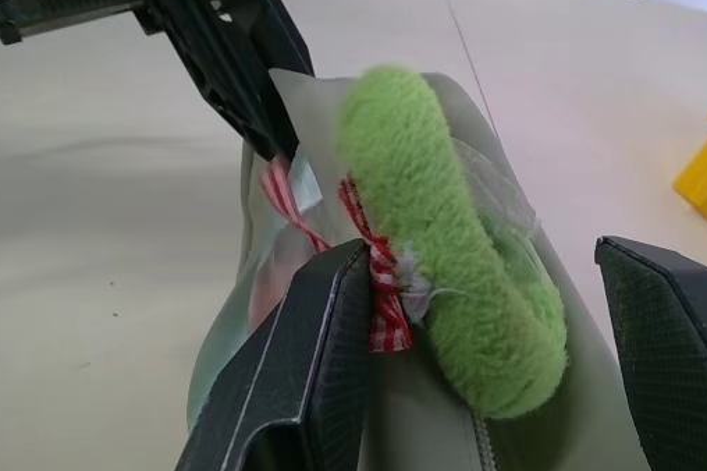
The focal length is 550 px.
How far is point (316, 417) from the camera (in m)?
0.061
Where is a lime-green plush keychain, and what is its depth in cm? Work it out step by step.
Location: (496, 326)
Opposite edges: (374, 70), (536, 407)
Apparent span = sqrt((536 - 374)**2 + (407 - 70)**2) = 374 px
Actual span ~ 6.6 cm
Distance = focal length * actual span / apparent span = 550 * 6.6 / 374 = 9.7 cm
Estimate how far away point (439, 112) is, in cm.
9.5
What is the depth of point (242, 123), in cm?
16.8
